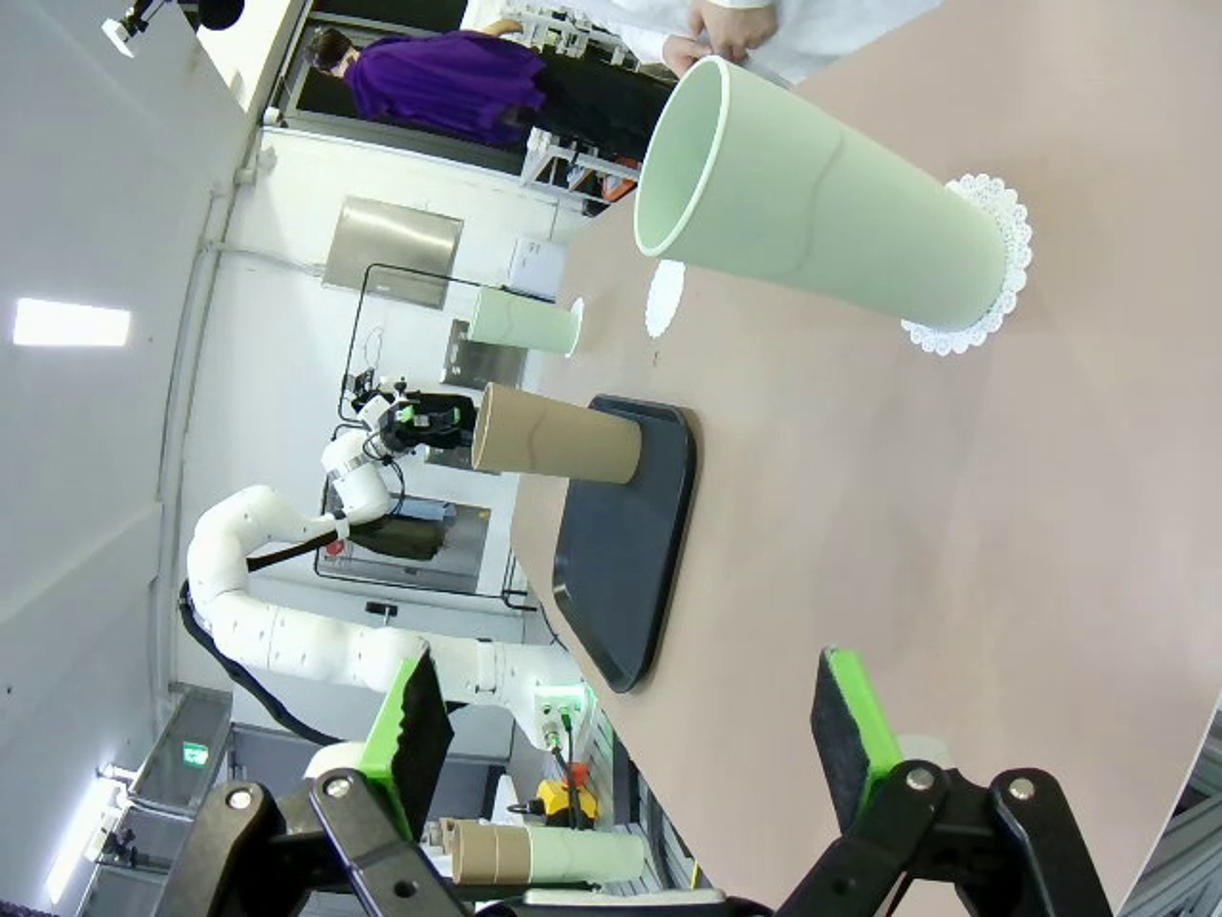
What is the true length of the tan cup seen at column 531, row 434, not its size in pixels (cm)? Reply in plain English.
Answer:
I'd say 16.2 centimetres.
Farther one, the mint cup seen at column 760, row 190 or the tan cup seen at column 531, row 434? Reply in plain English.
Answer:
The tan cup is further away.
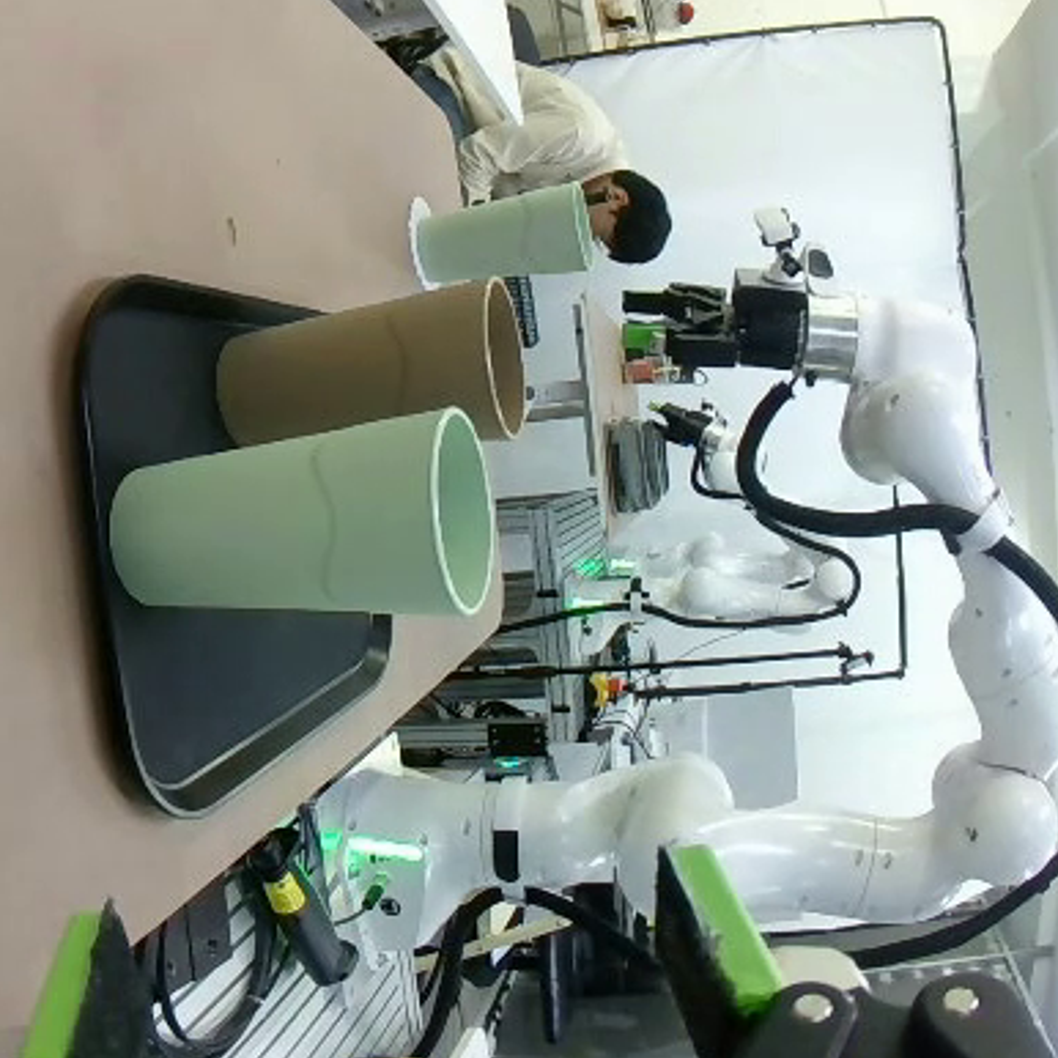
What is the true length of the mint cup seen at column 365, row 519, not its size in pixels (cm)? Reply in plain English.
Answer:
I'd say 17.3 centimetres.
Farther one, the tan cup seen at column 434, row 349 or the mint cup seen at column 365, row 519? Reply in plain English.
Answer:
The tan cup is further away.
